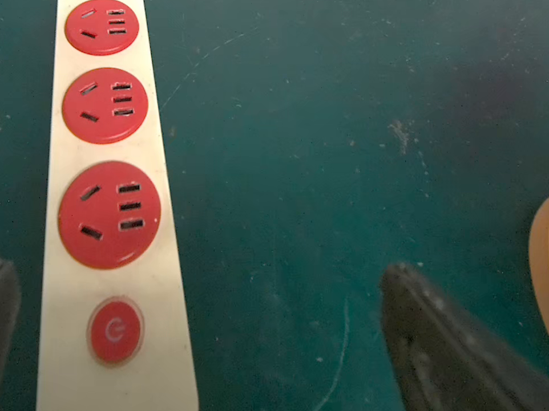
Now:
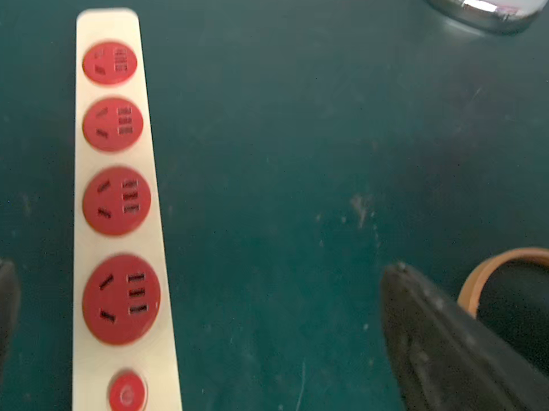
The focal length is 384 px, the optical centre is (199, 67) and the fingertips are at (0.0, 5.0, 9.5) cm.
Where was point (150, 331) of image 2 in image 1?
[147, 252]
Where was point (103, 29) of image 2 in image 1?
out of view
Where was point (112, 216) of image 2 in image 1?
[99, 121]
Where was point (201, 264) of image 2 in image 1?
[212, 189]
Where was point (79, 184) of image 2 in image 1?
[58, 88]
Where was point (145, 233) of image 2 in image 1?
[141, 140]
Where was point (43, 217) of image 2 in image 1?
[16, 137]
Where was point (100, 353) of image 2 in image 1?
[80, 277]
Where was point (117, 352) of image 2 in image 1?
[103, 276]
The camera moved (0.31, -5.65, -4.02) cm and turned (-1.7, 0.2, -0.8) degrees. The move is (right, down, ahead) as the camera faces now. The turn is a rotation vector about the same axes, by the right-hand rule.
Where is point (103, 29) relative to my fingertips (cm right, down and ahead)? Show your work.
In image 1: out of view, so can't triangulate
Estimated depth ≈ 26.0 cm
Right of the camera ≈ -6.6 cm
Down from the camera ≈ -2.4 cm
Offset = (right, down, depth) - fingertips = (-6.6, -2.4, 26.0) - (0.0, 5.0, 9.5) = (-6.6, -7.4, 16.5) cm
Between the fingers? no
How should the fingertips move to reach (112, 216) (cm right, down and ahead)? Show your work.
In image 1: (99, 121)
Lens distortion: small
Corrected for the turn = (99, 121) rotated by (1.7, -0.2, 0.8) degrees = (97, 108)
Shift in y = 108 - 216 = -108 px
Pixels from centre = 108 - 67 = 41 px
Depth = (focal length · move down - pixels from centre · move ahead) / shift = (384 · (-5.65) - 41 · (-4.02)) / (-108) = (-2169.6 - (-164.82)) / (-108) = -2004.78 / (-108) = 18.6 cm
Right of the camera ≈ -4.2 cm
Down from the camera ≈ 6.7 cm
Offset = (right, down, depth) - fingertips = (-4.2, 6.7, 18.6) - (0.0, 5.0, 9.5) = (-4.2, 1.7, 9.1) cm
Between the fingers? no
